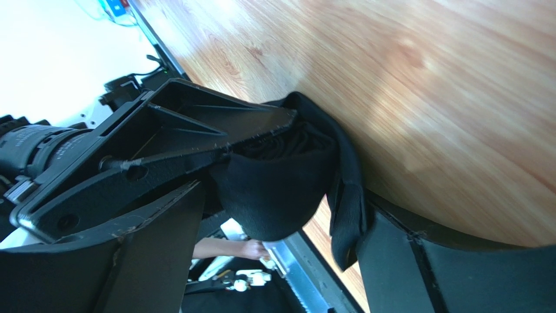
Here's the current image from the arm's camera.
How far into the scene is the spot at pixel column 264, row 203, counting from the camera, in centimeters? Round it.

13 cm

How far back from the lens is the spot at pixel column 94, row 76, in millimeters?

601 mm

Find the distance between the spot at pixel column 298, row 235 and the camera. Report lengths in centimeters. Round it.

35 cm

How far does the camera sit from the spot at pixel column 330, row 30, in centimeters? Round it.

10 cm

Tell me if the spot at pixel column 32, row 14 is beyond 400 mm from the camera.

yes

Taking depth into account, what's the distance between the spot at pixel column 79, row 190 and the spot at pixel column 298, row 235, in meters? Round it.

0.27 m

